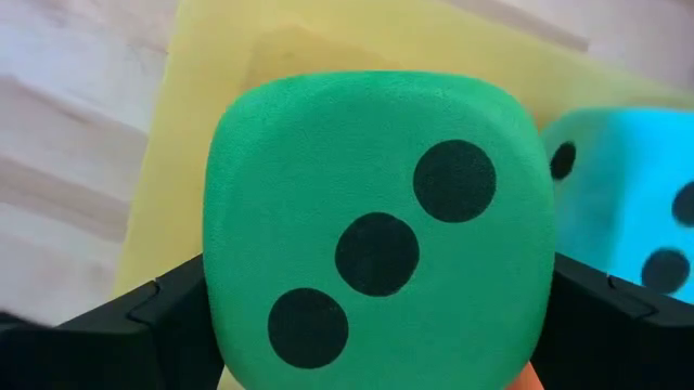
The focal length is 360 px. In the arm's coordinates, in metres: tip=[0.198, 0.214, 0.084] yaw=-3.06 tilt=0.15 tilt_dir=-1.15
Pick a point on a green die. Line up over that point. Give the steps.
Green die: at (373, 234)
Spot straight below the gripper: (380, 252)
Offset right in the image ≈ -0.003 m
Offset up in the image ≈ 0.017 m
Image right, in the arm's axes = (cos(yaw), sin(yaw)) = (cos(-3.06), sin(-3.06)) = (-0.997, -0.082)
Image up, in the arm's axes = (-sin(yaw), cos(yaw)) = (0.082, -0.997)
Move = offset right × image right + offset up × image up = -0.003 × (-0.997, -0.082) + 0.017 × (0.082, -0.997) = (0.004, -0.017) m
Goal = tip + move = (0.198, 0.214) + (0.004, -0.017) = (0.202, 0.197) m
Distance to move = √(0.004² + (-0.017)²) = 0.017 m
Lined up before the move (within 0.02 m)? 0.017 < 0.02, so yes
